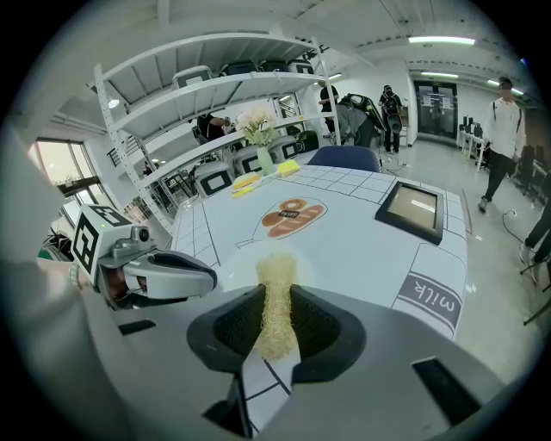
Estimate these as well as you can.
farther from lens, the point at (269,203) or the point at (390,270)	The point at (269,203).
distance from the point at (396,254) to the point at (269,203)	301mm.
camera depth of the point at (257,127)	411mm.
the point at (344,209) range from camera	242mm.
